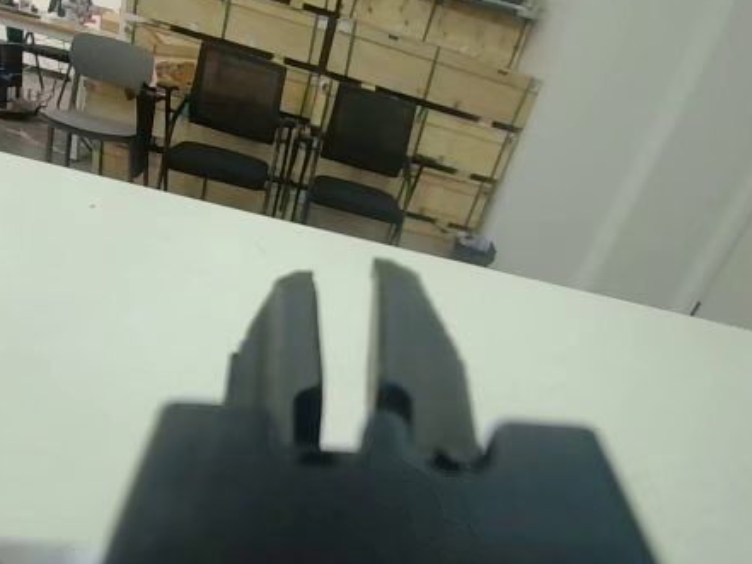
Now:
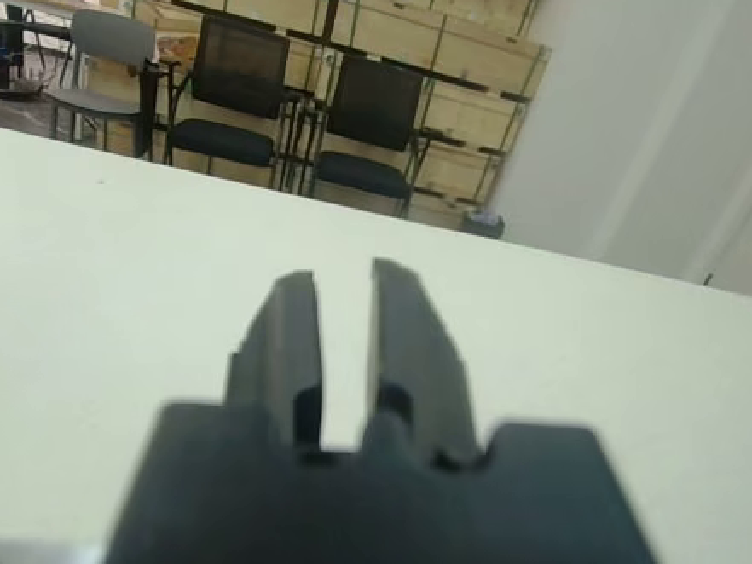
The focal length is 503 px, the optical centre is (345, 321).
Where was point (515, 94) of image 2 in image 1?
[506, 124]
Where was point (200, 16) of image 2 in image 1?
[198, 42]
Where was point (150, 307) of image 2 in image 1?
[136, 330]
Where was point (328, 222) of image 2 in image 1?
[319, 247]
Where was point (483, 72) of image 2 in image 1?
[475, 102]
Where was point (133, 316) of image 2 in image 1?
[119, 339]
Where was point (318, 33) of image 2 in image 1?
[314, 61]
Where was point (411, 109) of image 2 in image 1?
[405, 137]
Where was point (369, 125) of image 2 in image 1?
[362, 151]
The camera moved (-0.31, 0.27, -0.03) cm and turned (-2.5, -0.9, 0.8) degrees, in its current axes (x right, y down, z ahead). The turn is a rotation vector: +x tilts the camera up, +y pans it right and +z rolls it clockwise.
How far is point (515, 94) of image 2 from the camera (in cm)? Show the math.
Same point in image 1: (506, 124)
Lens distortion: small
Corrected for the turn = (506, 124) rotated by (2.5, 0.9, -0.8) degrees = (515, 95)
Disparity in y = 95 − 94 = 1 px, too small to triangulate
Depth by eye ≈ 234.3 cm
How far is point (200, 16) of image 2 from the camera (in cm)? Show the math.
Same point in image 1: (198, 42)
Lens distortion: small
Corrected for the turn = (198, 42) rotated by (2.5, 0.9, -0.8) degrees = (199, 16)
Disparity in x = 199 − 200 = -1 px, too small to triangulate
Depth by eye ≈ 207.3 cm
